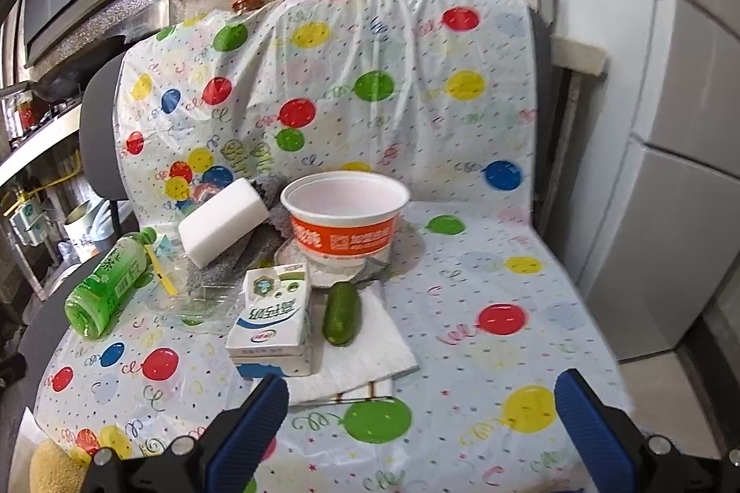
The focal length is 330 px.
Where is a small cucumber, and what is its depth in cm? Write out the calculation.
Pixel: (342, 312)
Endpoints: (324, 312), (361, 316)
Size in the image = √((361 - 324)² + (316 - 312)²) = 37 px
True size ≈ 3.4 cm
Distance = focal length × true size / size in the image = 330 × 3.4 / 37 = 30.3 cm
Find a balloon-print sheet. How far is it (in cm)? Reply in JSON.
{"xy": [474, 267], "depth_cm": 38.5}
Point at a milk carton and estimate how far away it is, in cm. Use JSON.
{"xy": [274, 321], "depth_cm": 25.5}
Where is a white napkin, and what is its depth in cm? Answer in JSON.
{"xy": [378, 353], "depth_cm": 27.8}
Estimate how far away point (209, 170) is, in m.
0.384
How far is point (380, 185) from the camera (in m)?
0.400
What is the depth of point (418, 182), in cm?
45.0
